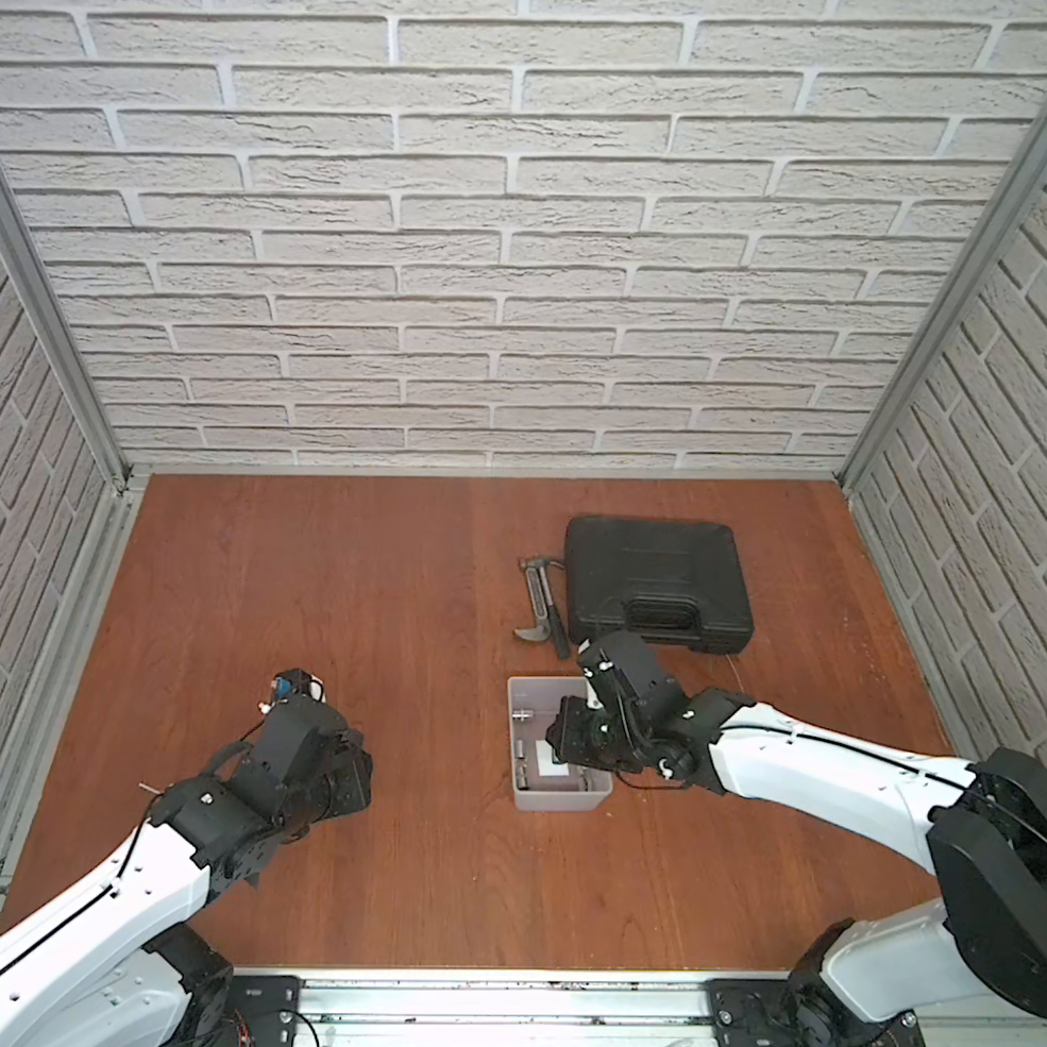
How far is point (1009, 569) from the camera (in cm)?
92.4
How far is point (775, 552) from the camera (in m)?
1.134
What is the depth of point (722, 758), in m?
0.606
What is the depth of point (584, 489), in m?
1.219
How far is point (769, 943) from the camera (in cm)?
80.9
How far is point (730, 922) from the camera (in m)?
0.822
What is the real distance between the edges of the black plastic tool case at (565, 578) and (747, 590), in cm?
24.1
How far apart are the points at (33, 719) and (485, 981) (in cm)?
66.3
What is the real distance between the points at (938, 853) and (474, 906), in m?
0.503
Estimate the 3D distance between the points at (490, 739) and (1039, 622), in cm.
64.4
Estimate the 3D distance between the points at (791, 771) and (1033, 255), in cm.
74.0
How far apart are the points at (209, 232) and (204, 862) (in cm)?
75.4
